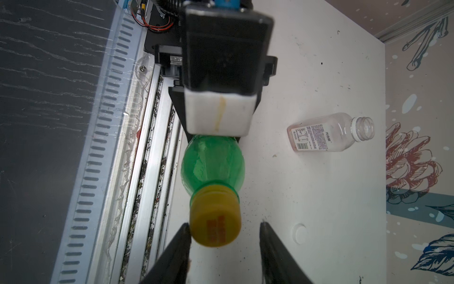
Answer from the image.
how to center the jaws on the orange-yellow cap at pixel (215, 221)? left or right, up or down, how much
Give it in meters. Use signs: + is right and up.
(-0.006, +0.012)
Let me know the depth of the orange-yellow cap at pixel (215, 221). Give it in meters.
0.087
